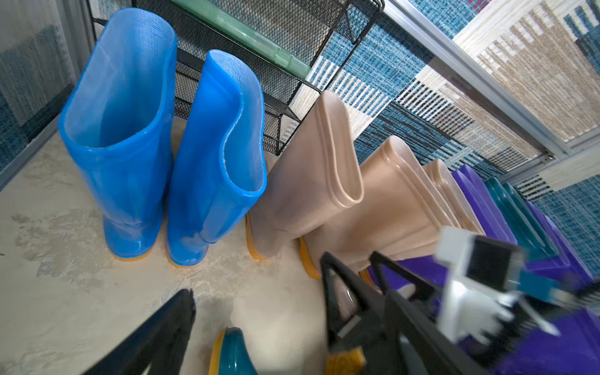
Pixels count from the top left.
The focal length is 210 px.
- Straight-line distance, gripper fingertips to the orange-yellow sole at pixel (253, 252)?
- Around 31.2 cm.
- How far must I push the gripper forward so the fingertips line up with the paper-stuffed beige boot at pixel (315, 181)?
- Around 14.6 cm.
- Sideways, where's the paper-stuffed beige boot at pixel (315, 181) compared to the fingertips?
- Right 2.8 cm.
